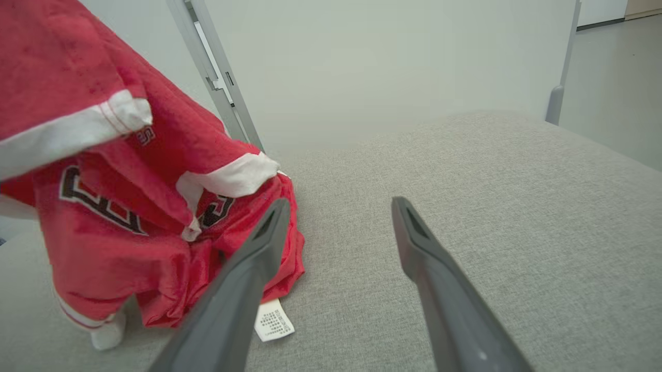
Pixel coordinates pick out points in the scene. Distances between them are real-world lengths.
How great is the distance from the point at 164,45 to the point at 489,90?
2.910 feet

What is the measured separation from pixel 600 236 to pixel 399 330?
0.565 feet

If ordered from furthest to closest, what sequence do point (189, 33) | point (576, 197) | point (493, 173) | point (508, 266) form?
point (189, 33)
point (493, 173)
point (576, 197)
point (508, 266)

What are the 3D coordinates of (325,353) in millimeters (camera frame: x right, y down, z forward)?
(-4, 115, 173)

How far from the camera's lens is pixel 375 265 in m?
0.217

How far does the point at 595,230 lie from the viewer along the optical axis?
19.5 centimetres

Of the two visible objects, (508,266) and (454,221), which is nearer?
(508,266)

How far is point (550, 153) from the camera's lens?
291 millimetres

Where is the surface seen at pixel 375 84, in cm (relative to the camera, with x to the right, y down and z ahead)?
(12.6, -27.7, 70.9)

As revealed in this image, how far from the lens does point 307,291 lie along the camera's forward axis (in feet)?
0.697

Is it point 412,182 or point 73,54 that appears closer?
point 73,54

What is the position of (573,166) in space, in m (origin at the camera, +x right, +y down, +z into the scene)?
(0.257, -0.019, 0.263)

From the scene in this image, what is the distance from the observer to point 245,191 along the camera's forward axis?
219 millimetres

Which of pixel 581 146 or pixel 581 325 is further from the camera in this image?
pixel 581 146

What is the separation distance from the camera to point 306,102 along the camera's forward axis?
71.9 cm

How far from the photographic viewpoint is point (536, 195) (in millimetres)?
240

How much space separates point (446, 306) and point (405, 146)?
33.5 cm

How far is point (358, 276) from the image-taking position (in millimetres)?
213

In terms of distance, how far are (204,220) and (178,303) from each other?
0.247 ft

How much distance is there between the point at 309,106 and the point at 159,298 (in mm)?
625

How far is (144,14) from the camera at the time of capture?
587 millimetres

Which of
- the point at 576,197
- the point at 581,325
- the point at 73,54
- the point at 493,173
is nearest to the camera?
the point at 73,54

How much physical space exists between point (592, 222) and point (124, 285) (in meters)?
0.360
